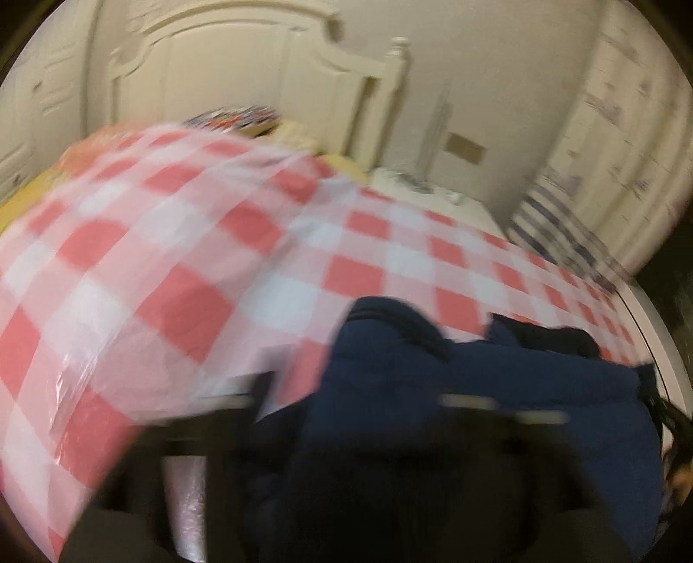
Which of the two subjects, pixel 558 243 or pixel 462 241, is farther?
pixel 558 243

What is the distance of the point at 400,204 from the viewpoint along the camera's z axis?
40.6 cm

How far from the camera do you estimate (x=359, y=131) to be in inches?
34.81

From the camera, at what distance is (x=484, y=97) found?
725 mm

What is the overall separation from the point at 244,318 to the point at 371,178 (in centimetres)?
83.8

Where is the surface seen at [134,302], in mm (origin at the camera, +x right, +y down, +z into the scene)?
(-127, 9, 124)

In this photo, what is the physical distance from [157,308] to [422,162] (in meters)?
1.052

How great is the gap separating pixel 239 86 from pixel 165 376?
3.531 feet

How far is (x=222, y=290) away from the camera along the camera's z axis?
17.4cm

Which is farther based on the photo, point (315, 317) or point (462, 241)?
point (462, 241)

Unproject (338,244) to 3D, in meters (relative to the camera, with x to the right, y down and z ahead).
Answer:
(-0.007, -0.045, 0.282)

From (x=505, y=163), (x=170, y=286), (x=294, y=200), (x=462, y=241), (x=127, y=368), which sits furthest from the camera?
(x=505, y=163)

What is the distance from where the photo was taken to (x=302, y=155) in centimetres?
36.8

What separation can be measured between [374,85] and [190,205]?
0.882 m

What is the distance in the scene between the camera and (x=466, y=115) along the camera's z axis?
0.797m

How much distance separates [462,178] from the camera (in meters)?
0.974

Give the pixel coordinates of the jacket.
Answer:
(477, 411)

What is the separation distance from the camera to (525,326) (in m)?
0.228
